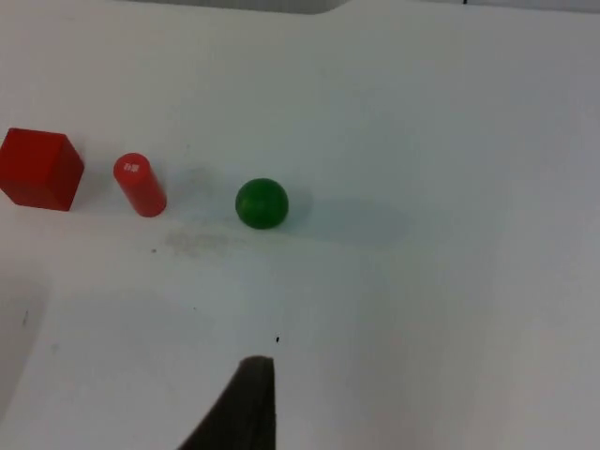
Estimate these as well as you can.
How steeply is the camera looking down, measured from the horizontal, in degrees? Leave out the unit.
63

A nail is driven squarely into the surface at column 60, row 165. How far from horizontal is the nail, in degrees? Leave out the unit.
0

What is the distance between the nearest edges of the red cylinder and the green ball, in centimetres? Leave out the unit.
6.3

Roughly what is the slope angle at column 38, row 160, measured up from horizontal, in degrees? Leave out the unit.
2

